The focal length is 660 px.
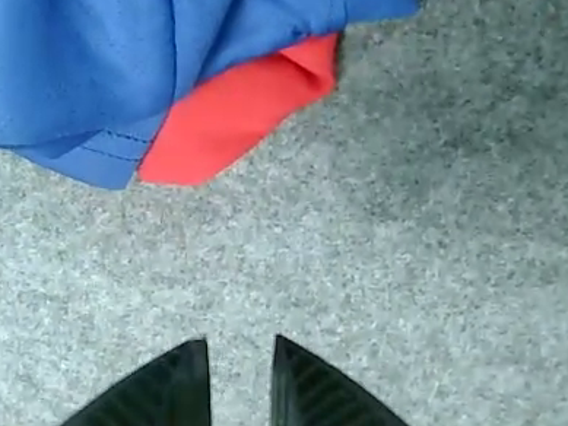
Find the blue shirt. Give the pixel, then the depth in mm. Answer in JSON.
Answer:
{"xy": [104, 13], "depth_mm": 143}

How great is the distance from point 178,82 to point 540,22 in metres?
0.098

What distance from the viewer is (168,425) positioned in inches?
4.29

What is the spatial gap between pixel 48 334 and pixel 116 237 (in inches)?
1.68

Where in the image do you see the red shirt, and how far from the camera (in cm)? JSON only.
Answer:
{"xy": [232, 114], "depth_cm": 18.2}

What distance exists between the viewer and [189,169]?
0.619 feet

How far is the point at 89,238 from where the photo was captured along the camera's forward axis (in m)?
0.207

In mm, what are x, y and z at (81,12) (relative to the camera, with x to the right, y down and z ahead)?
(-43, -43, 141)

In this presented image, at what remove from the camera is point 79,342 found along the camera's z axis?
0.704 ft

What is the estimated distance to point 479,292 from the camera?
7.80 inches

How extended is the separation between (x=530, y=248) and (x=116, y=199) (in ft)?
0.409

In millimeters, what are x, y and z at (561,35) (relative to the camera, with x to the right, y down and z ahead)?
(73, -47, 183)

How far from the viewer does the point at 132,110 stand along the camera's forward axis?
157 mm

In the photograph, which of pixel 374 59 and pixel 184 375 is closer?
pixel 184 375

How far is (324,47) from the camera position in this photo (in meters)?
0.179

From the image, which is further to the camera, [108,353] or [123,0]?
[108,353]

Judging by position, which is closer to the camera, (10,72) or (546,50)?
(10,72)

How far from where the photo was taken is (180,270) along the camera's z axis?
0.676 ft
